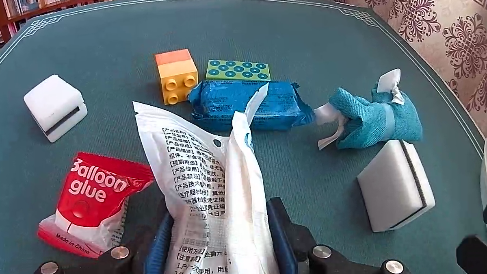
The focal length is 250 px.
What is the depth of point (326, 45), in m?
0.310
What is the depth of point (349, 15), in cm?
40.8
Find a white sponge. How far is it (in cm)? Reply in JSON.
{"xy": [55, 107], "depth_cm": 17.7}
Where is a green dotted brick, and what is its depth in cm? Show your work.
Position in the image: (238, 71)
Edges: (206, 70), (269, 71)
Size in the image = √((269 − 206)² + (71 − 70)²) = 63 px
True size ≈ 6.1 cm
Distance from the camera = focal length × true size / size in the image = 250 × 6.1 / 63 = 24.2 cm
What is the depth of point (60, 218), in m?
0.121
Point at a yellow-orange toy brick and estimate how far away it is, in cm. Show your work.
Position in the image: (177, 81)
Edges: (159, 80), (198, 72)
Size in the image = √((198 − 159)² + (80 − 72)²) = 40 px
True size ≈ 3.2 cm
Distance from the camera = focal length × true size / size in the image = 250 × 3.2 / 40 = 20.0 cm
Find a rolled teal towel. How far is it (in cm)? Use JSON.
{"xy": [372, 118], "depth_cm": 16.1}
